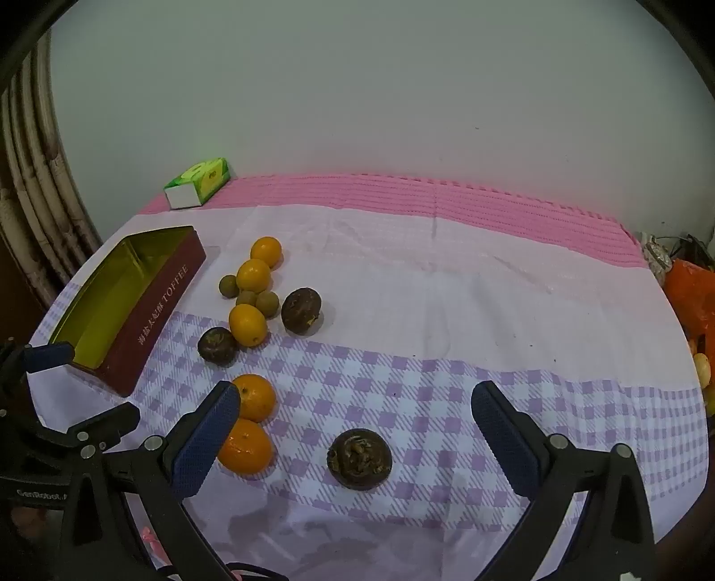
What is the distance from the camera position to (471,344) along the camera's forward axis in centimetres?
23.5

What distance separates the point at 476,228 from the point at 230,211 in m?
0.411

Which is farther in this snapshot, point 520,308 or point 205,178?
point 205,178

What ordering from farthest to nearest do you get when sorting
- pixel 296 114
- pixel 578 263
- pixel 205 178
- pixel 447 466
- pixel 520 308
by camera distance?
pixel 205 178 → pixel 296 114 → pixel 578 263 → pixel 520 308 → pixel 447 466

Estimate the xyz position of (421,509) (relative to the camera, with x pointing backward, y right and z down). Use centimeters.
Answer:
(-14.3, 4.4, 13.9)

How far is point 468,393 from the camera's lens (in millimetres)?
199

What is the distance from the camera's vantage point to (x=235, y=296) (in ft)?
0.947

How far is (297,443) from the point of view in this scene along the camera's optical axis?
0.183 m

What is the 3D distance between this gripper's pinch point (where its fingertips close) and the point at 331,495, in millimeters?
101

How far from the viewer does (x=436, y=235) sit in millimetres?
355

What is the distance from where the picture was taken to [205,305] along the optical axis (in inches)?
11.11

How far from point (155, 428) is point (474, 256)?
39.7cm

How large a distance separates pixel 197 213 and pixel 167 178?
0.303 meters

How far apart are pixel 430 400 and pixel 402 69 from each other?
49.3 cm

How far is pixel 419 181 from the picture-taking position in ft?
1.574

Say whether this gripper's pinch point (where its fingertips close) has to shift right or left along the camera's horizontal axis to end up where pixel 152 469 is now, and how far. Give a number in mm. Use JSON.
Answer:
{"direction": "left", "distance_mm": 56}

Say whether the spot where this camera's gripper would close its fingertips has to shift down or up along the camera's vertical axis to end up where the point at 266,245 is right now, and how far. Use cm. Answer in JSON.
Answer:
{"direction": "up", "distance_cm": 10.4}

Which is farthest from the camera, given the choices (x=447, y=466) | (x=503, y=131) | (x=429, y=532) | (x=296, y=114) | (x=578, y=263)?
(x=296, y=114)

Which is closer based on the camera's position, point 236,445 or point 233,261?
point 236,445

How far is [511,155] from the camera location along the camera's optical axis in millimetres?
399

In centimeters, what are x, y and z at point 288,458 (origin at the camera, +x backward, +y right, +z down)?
(-17.5, -4.9, 11.4)

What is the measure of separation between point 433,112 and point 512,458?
1.666ft

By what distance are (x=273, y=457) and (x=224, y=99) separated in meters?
0.630

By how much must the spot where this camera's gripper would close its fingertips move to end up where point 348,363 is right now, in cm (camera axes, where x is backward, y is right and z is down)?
(-10.0, -0.7, 1.4)

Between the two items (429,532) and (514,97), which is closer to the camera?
(429,532)

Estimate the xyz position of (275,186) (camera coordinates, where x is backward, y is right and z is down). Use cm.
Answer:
(-49.4, -15.8, -23.1)

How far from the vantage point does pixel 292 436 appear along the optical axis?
0.612 ft
